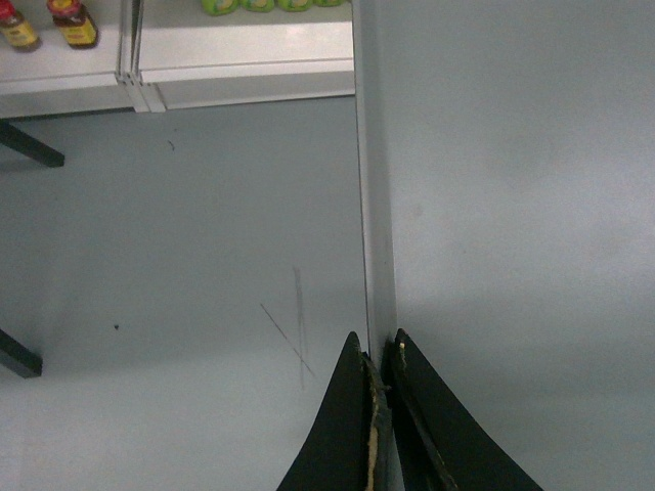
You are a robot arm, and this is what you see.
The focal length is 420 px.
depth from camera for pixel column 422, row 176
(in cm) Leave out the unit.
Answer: 11.6
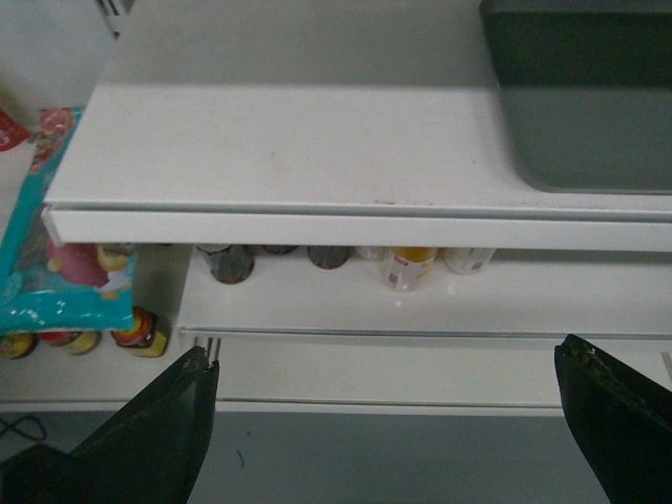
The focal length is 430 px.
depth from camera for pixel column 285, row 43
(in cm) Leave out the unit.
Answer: 40.9
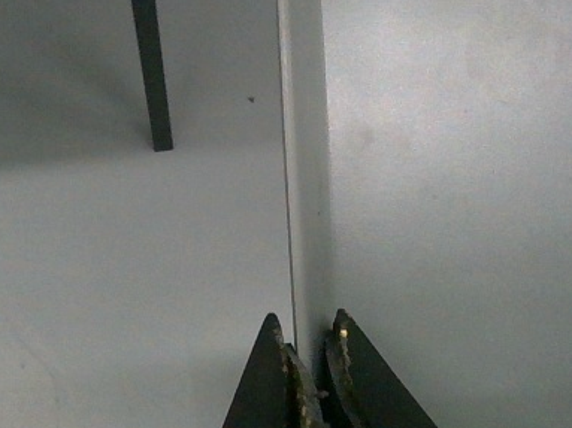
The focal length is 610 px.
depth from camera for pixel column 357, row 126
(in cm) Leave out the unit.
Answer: 11.5
